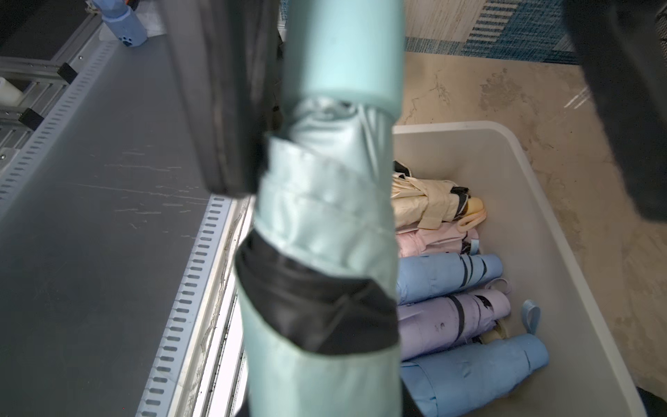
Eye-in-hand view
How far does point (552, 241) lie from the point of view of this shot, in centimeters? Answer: 24.6
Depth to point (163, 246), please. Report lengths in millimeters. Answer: 375
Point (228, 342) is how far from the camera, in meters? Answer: 0.325
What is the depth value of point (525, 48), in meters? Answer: 0.587
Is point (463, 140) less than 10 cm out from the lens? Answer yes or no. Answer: No
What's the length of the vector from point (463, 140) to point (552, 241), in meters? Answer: 0.138
